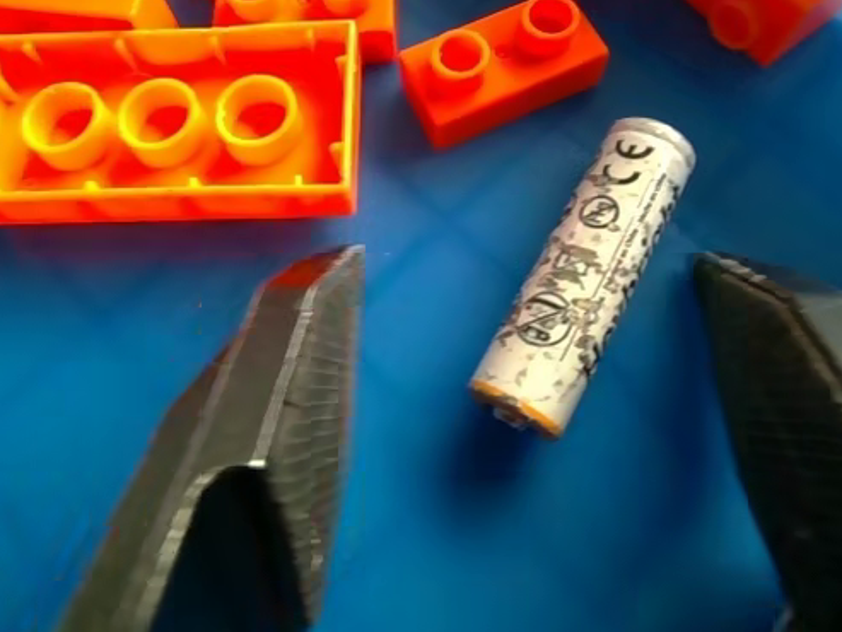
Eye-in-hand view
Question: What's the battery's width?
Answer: 13 millimetres

